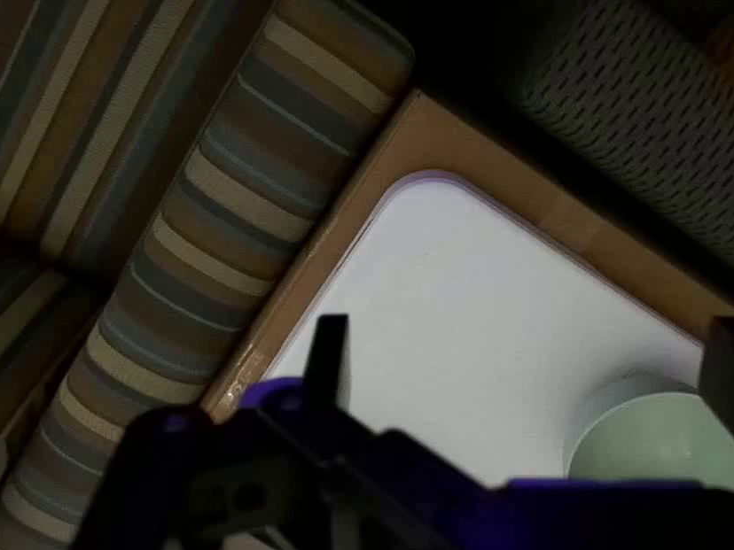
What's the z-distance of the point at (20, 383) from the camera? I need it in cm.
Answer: 69.2 centimeters
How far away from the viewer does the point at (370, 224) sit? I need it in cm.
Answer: 53.4 centimeters
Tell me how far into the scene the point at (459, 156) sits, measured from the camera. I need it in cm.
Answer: 53.7 centimeters
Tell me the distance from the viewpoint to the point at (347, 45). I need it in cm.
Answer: 53.7 centimeters
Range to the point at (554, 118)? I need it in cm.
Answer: 56.5 centimeters
